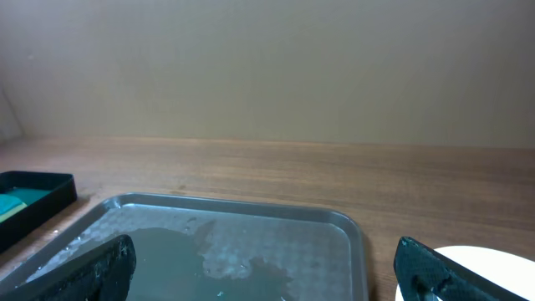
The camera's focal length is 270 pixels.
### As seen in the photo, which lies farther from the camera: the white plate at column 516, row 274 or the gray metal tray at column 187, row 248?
the gray metal tray

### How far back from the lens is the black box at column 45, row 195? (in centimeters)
42.9 centimetres

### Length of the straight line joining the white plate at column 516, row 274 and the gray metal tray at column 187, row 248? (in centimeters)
35.3 centimetres

